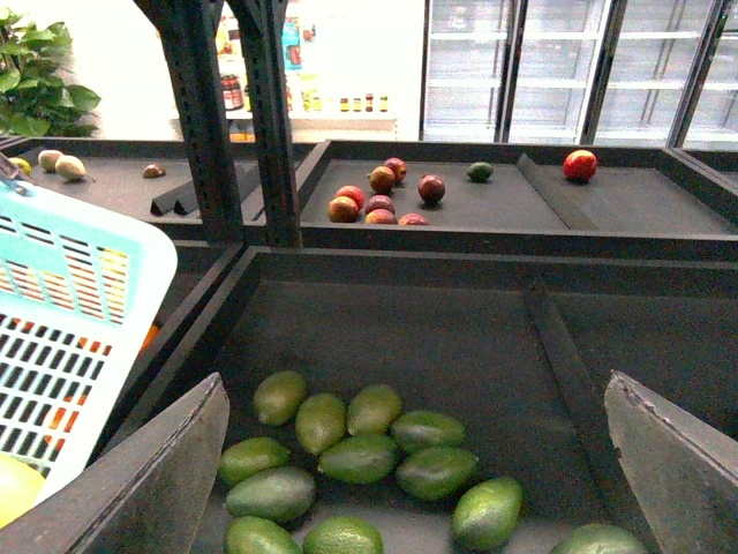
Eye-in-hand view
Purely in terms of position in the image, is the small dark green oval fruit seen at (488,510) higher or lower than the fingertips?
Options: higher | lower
lower
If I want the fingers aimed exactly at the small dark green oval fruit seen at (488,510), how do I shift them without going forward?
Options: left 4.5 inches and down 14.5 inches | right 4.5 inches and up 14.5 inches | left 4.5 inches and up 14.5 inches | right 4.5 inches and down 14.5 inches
right 4.5 inches and down 14.5 inches
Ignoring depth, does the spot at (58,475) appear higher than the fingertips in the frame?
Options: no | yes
no
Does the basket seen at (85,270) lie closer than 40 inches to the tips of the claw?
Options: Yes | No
Yes
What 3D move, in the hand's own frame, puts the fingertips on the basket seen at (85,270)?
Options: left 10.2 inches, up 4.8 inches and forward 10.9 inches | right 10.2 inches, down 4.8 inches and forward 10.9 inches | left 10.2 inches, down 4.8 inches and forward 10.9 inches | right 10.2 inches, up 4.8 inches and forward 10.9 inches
left 10.2 inches, down 4.8 inches and forward 10.9 inches
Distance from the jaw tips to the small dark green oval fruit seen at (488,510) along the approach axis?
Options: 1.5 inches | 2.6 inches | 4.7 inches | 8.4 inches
8.4 inches
